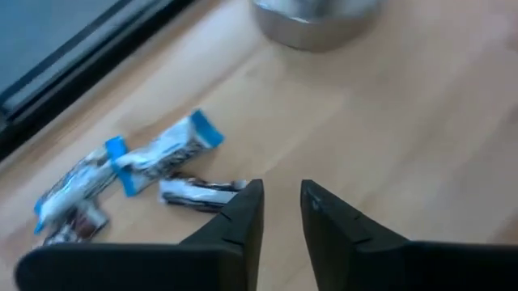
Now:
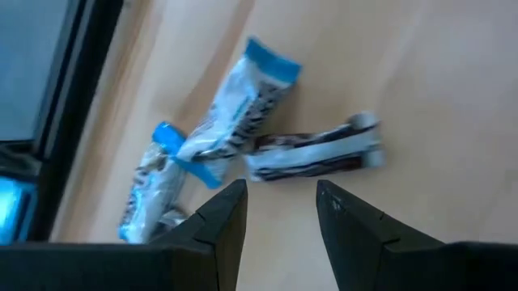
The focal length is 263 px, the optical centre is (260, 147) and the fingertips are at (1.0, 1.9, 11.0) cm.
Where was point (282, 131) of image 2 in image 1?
[193, 174]
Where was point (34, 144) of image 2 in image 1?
[12, 110]
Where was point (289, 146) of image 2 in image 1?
[192, 184]
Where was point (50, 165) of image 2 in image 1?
[13, 130]
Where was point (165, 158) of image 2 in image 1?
[105, 160]
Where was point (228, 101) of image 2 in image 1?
[166, 140]
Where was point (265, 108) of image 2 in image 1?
[187, 154]
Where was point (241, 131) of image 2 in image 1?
[166, 162]
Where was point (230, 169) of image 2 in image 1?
[147, 186]
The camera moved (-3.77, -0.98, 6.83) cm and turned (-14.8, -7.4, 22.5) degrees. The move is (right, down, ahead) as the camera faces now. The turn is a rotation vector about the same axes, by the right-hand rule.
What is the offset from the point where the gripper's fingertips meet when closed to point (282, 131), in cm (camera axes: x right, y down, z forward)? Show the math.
Match in image 1: (193, 174)
Lens distortion: small
Corrected for the turn = (193, 174) rotated by (14.8, 7.4, -22.5) degrees = (230, 124)
Shift in x = 230 − 282 = -52 px
Pixels from centre = 230 − 260 = -30 px
Depth = (focal length × move right − pixels from centre × move ahead) / shift = (263 × (-3.77) − (-30) × 6.83) / (-52) = (-991.51 − (-204.9)) / (-52) = -786.61 / (-52) = 15.1 cm
Right of the camera = (x − centre x) × depth / focal length = (282 − 260) × 15.1 / 263 = 1.3 cm
Down from the camera = (y − centre y) × depth / focal length = (131 − 147) × 15.1 / 263 = -0.9 cm
From the fingertips = (right, down, depth) − fingertips = (1.3, -0.9, 15.1) − (1.0, 1.9, 11.0) = (0.3, -2.8, 4.1) cm
Is that point where the fingertips would close? no
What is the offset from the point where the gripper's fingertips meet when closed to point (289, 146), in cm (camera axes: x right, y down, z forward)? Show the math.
Match in image 1: (192, 184)
Lens distortion: small
Corrected for the turn = (192, 184) rotated by (14.8, 7.4, -22.5) degrees = (233, 133)
Shift in x = 233 − 289 = -56 px
Pixels from centre = 233 − 260 = -27 px
Depth = (focal length × move right − pixels from centre × move ahead) / shift = (263 × (-3.77) − (-27) × 6.83) / (-56) = (-991.51 − (-184.41)) / (-56) = -807.1 / (-56) = 14.4 cm
Right of the camera = (x − centre x) × depth / focal length = (289 − 260) × 14.4 / 263 = 1.6 cm
Down from the camera = (y − centre y) × depth / focal length = (146 − 147) × 14.4 / 263 = -0.1 cm
From the fingertips = (right, down, depth) − fingertips = (1.6, -0.1, 14.4) − (1.0, 1.9, 11.0) = (0.6, -2.0, 3.4) cm
Is that point where the fingertips would close? no
